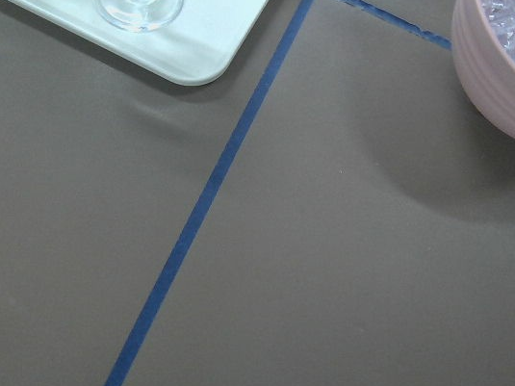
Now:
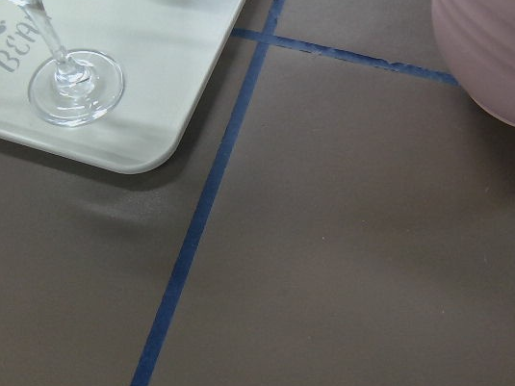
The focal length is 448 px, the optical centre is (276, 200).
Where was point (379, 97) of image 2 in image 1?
[407, 60]
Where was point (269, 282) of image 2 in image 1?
[289, 199]
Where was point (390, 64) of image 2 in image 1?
[422, 31]
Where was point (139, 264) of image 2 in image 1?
[181, 165]
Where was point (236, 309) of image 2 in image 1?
[260, 216]
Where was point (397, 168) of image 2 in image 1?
[411, 125]
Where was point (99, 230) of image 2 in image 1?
[149, 130]
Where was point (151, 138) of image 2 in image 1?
[203, 56]
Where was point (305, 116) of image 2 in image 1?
[341, 64]
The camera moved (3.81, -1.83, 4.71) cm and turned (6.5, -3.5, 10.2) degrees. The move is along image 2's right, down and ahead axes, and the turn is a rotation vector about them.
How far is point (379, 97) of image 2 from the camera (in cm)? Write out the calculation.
Match in image 1: (407, 60)
Lens distortion: small
Corrected for the turn = (407, 60) rotated by (-6.5, 3.5, -10.2) degrees = (410, 89)
Disparity in x = 410 - 379 = 31 px
Pixels from centre = 410 - 276 = 134 px
Depth = (focal length * move right - pixels from centre * move ahead) / disparity = (448 * 3.81 - 134 * 4.71) / 31 = (1706.88 - 631.14) / 31 = 1075.74 / 31 = 34.7 cm
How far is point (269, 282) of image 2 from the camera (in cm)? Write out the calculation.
Match in image 1: (289, 199)
Lens distortion: small
Corrected for the turn = (289, 199) rotated by (-6.5, 3.5, -10.2) degrees = (321, 245)
Disparity in x = 321 - 269 = 52 px
Pixels from centre = 321 - 276 = 45 px
Depth = (focal length * move right - pixels from centre * move ahead) / disparity = (448 * 3.81 - 45 * 4.71) / 52 = (1706.88 - 211.95) / 52 = 1494.93 / 52 = 28.7 cm
